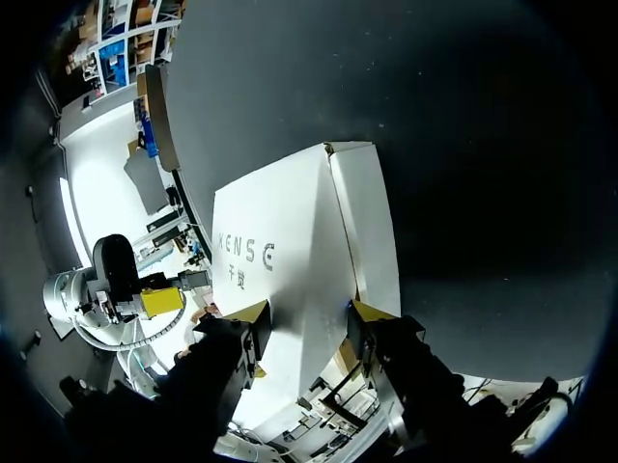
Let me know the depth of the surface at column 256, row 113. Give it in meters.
Close to 0.168 m.

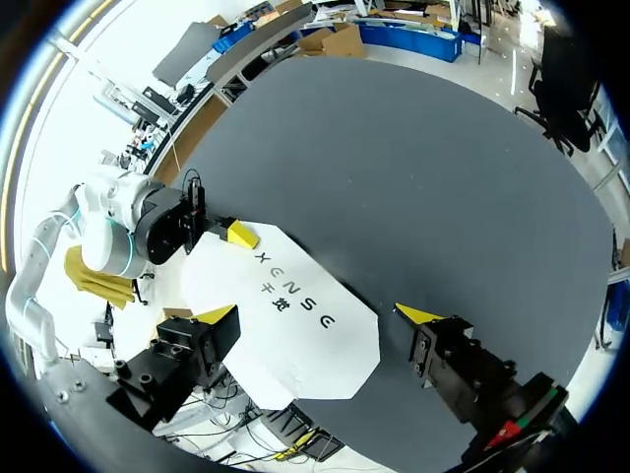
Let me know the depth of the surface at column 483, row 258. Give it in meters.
Close to 0.217 m.

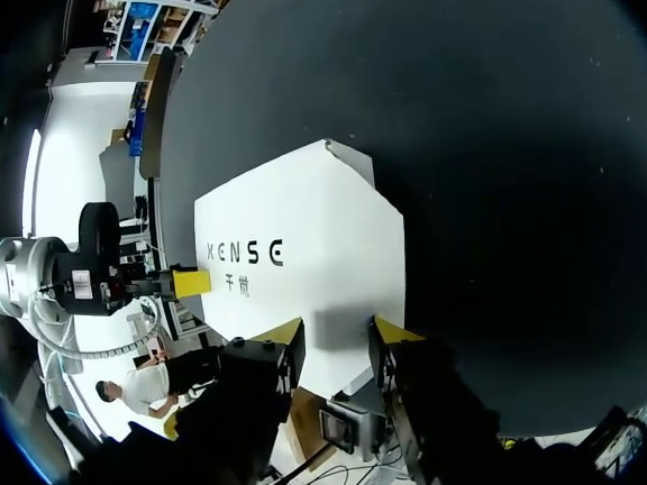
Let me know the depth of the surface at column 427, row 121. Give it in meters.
Close to 0.107 m.

